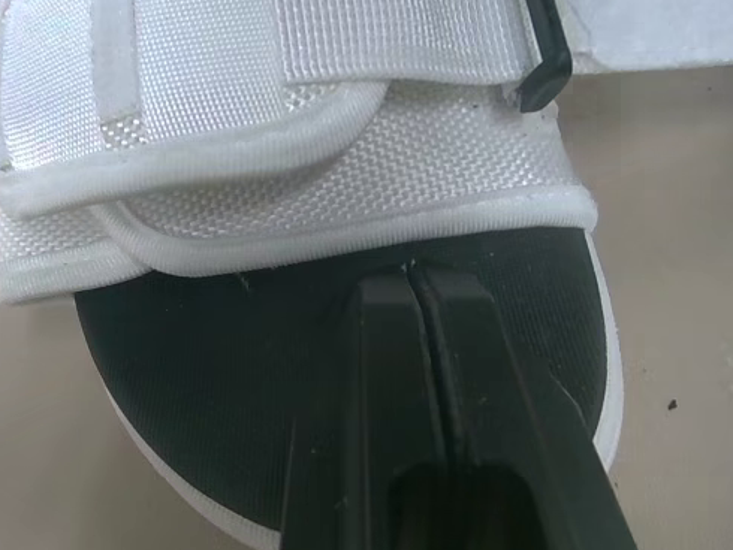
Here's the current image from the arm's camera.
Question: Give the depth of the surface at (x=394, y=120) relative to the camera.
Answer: Approx. 9 cm.

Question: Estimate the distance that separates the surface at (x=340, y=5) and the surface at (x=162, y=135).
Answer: Approx. 3 cm.

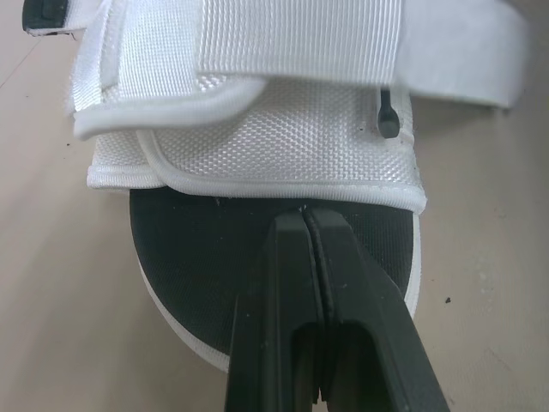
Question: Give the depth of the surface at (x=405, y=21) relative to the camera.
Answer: Approx. 8 cm.

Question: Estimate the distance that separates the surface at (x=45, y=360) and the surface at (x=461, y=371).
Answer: Approx. 15 cm.

